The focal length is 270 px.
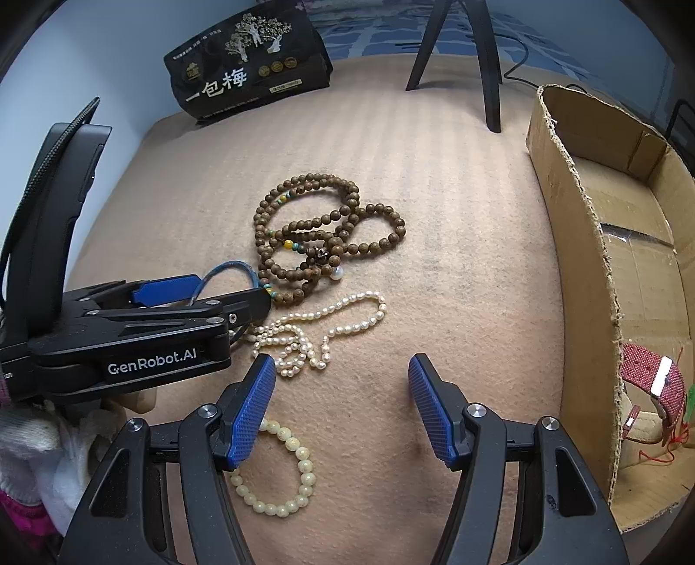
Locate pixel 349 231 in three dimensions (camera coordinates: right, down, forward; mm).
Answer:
(4, -36, 168)

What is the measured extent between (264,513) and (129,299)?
15.8 centimetres

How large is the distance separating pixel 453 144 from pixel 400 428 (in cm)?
20.9

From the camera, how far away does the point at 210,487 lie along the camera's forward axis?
4.4 cm

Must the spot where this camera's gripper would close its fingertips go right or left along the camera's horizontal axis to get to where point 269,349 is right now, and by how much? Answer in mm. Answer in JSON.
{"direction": "left", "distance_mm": 44}

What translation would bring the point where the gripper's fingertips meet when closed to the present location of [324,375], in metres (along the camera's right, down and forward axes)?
(-0.010, 0.009, 0.007)

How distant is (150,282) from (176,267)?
0.056 m

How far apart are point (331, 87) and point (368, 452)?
382 millimetres

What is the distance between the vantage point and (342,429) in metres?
0.122

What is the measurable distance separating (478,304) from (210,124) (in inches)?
17.38

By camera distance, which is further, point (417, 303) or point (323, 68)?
point (323, 68)

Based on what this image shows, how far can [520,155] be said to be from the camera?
0.538 ft

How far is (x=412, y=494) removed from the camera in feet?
0.326

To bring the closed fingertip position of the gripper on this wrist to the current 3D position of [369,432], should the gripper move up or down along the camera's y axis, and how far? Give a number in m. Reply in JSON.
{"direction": "down", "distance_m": 0.035}

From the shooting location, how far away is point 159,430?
6.3 cm

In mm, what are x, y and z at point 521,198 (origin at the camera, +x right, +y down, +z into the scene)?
(125, -62, 147)

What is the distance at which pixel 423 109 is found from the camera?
214 millimetres

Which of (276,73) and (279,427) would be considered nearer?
(279,427)

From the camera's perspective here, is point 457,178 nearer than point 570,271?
No

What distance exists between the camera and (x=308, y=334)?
0.148 m

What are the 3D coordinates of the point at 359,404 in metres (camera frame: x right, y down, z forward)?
(0.009, 0.058, 0.126)

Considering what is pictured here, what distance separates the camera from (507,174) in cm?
15.9

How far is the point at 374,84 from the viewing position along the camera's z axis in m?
0.258

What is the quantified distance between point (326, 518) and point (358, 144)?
10.62 inches

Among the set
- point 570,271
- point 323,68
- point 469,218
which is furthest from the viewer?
point 323,68

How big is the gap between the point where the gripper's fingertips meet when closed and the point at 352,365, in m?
0.008

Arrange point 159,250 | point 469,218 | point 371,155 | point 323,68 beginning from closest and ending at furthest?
1. point 469,218
2. point 371,155
3. point 159,250
4. point 323,68
